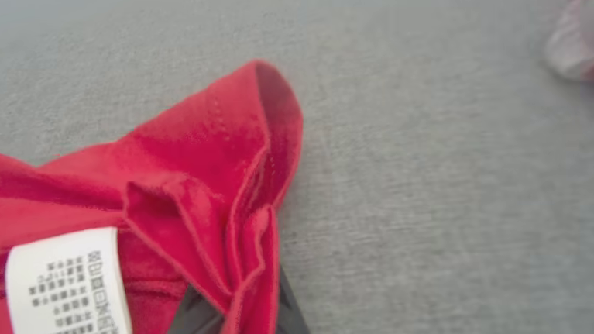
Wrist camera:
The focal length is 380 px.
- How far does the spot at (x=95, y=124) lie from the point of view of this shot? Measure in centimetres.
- About 15.5 centimetres from the camera.
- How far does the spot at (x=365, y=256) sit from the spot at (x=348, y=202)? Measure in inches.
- Straight line: 0.7 inches.
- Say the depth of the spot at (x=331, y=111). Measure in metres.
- Looks like 0.141 metres.
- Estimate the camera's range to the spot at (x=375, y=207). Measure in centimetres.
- I'd say 11.1 centimetres.
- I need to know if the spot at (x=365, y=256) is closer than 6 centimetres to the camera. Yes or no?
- No.
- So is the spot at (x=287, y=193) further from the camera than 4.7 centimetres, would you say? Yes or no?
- Yes.
